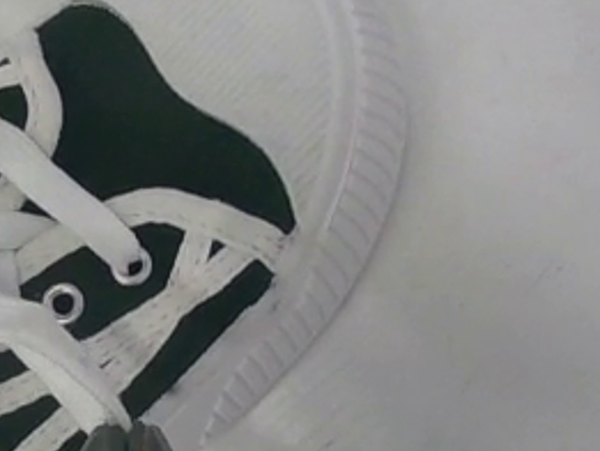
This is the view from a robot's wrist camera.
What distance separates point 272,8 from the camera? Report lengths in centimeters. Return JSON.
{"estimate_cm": 19.6}
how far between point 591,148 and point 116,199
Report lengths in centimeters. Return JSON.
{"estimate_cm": 11.1}
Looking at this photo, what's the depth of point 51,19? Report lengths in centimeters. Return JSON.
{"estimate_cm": 20.1}
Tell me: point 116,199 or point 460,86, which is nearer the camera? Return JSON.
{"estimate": "point 116,199"}
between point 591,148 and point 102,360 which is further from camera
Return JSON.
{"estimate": "point 591,148"}
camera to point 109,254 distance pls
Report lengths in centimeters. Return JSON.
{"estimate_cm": 17.6}
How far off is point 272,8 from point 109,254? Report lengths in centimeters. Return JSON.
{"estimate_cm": 6.3}
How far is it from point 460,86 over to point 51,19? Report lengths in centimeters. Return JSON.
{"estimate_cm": 9.8}
